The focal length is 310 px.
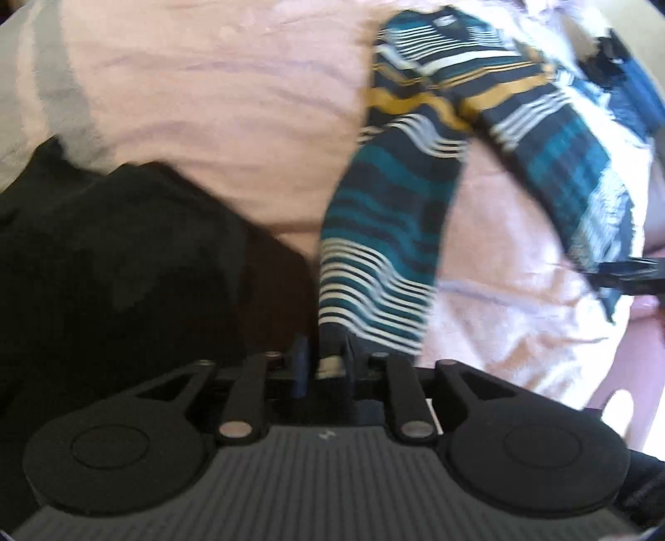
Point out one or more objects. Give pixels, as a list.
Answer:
- crumpled black garment [125, 258]

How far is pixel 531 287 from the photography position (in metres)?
0.28

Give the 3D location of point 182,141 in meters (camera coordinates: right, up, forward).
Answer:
(-0.147, 0.130, 0.254)

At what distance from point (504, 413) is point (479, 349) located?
22.8 centimetres

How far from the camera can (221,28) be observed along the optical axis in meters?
0.29

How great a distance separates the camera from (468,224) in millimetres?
289

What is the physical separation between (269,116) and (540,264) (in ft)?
1.09

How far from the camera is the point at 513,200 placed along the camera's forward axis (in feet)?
1.02

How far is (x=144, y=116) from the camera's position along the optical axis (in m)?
0.25

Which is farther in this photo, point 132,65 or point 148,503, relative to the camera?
point 132,65

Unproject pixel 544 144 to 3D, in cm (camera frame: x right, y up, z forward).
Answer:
(29.8, 18.7, 33.4)

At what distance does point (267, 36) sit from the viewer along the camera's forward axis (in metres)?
0.30

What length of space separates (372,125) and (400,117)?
3.3 cm

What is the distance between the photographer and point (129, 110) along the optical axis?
24.5cm

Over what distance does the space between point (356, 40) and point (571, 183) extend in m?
0.36

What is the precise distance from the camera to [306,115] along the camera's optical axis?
28.7cm
